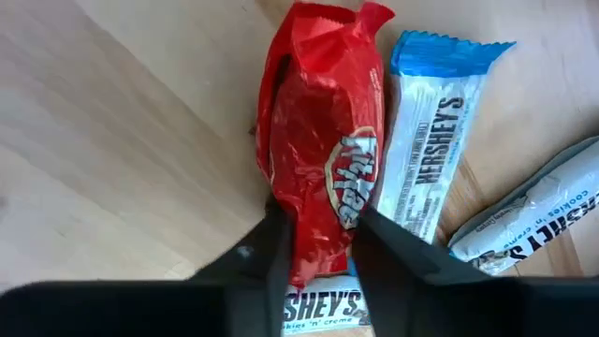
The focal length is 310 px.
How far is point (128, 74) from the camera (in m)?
0.079
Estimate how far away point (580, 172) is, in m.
0.118
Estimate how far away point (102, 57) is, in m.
0.076
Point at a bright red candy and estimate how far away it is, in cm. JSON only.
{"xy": [319, 124], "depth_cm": 7.8}
